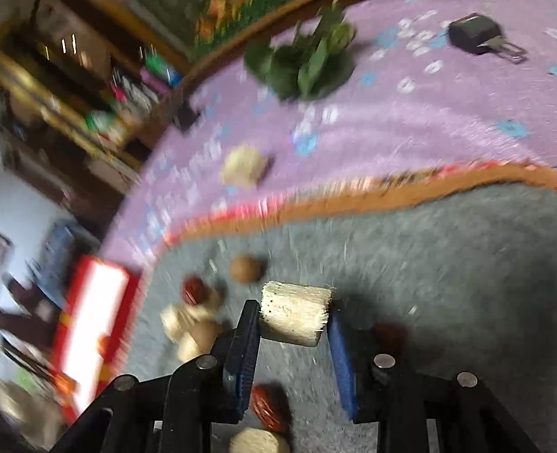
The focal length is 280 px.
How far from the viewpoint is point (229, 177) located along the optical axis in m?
0.27

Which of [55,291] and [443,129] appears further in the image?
[55,291]

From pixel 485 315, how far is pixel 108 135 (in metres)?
2.34

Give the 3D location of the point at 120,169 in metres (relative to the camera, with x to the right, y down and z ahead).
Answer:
(-1.355, -0.501, 2.067)

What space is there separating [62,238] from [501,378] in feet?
13.78

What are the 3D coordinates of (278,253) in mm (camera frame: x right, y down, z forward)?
(0, 19, 195)

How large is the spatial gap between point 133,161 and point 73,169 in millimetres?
1957

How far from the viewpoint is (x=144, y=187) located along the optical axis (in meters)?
0.54

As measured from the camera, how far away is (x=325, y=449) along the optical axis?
0.11 meters

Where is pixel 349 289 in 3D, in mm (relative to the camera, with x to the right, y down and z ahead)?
(40, 35, 150)

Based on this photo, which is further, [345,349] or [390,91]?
[390,91]

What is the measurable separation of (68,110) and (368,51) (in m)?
2.33

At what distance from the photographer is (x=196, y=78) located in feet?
4.47

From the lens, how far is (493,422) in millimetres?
42

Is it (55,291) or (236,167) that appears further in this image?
(55,291)

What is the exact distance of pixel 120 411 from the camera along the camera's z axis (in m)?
0.05

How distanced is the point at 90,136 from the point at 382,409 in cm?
249.6

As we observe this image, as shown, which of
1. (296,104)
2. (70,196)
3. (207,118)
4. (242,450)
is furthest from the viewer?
(70,196)

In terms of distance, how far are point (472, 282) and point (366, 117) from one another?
6.56 inches

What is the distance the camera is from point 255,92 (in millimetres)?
421

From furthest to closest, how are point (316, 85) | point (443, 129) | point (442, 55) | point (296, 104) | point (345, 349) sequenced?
point (296, 104) > point (316, 85) > point (442, 55) > point (443, 129) > point (345, 349)

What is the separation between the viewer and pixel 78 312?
441 mm

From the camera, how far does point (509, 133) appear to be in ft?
0.42
